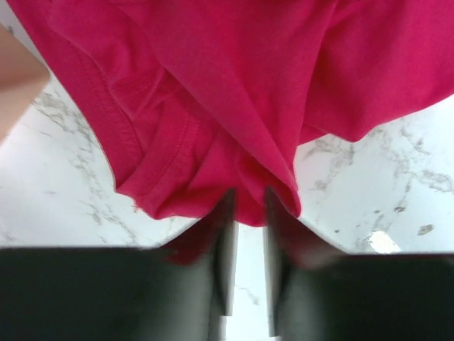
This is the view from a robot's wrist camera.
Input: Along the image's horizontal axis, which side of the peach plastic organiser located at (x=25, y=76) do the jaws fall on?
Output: Right.
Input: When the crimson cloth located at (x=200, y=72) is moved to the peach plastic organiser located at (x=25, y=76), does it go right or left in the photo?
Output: Left.
